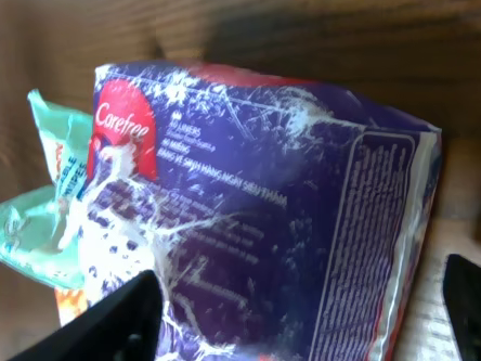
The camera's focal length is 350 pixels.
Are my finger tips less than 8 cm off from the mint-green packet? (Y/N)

N

